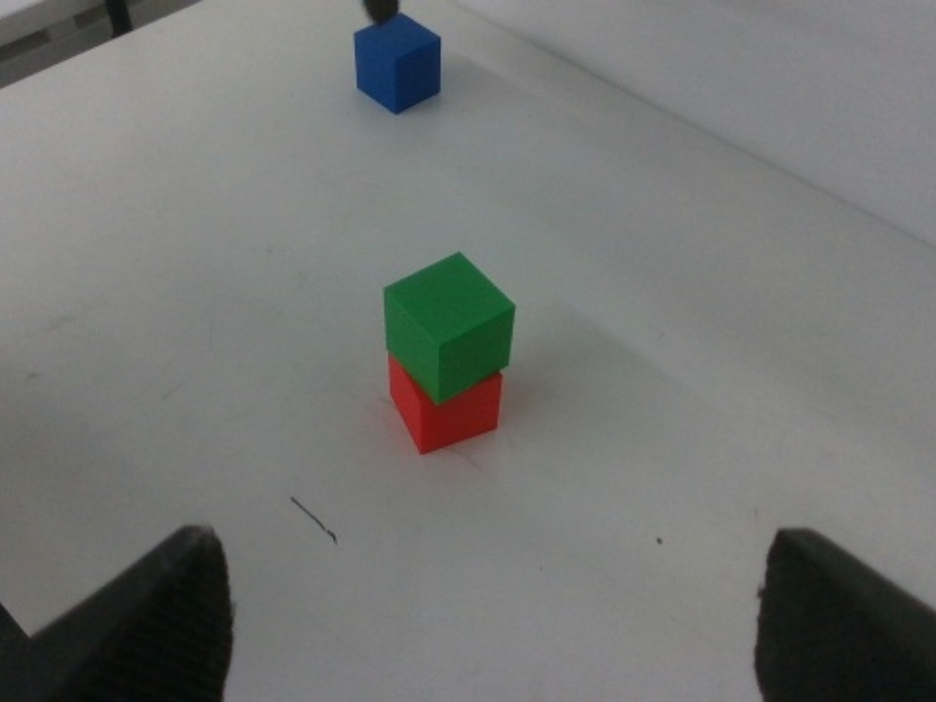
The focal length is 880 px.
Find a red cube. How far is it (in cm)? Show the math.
Pixel: (451, 408)
Edges: (395, 402), (499, 419)
Size in pixels = √((499 − 395)² + (419 − 402)²) = 105 px
True size ≈ 6.2 cm
Distance from the camera = focal length × true size ÷ size in pixels = 880 × 6.2 ÷ 105 = 52.0 cm
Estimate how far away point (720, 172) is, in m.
0.700
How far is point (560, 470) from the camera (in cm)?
51.5
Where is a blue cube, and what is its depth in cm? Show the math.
Pixel: (396, 63)
Edges: (357, 63), (439, 63)
Size in pixels = 439 − 357 = 82 px
True size ≈ 6.7 cm
Distance from the camera = focal length × true size ÷ size in pixels = 880 × 6.7 ÷ 82 = 71.9 cm
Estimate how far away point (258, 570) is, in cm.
46.8
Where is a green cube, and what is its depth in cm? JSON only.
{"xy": [451, 324], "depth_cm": 44.4}
